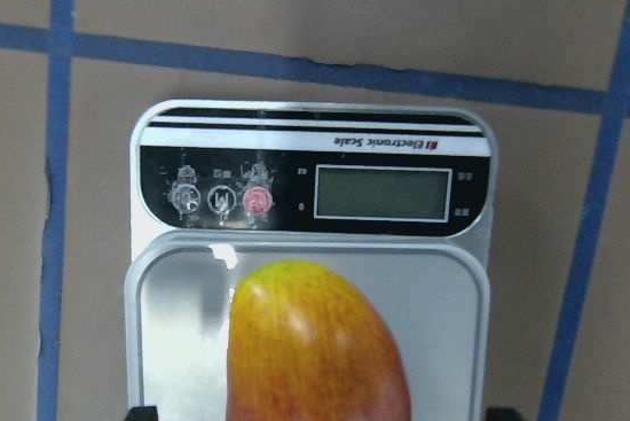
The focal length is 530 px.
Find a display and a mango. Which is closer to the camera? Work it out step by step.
Display: pixel (382, 192), depth ≈ 22.3 cm
Mango: pixel (314, 397), depth ≈ 16.1 cm
Depths: 16.1 < 22.3
Closer to the camera: mango
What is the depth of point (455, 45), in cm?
23.5
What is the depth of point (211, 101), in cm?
22.0
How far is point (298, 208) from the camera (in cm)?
22.5
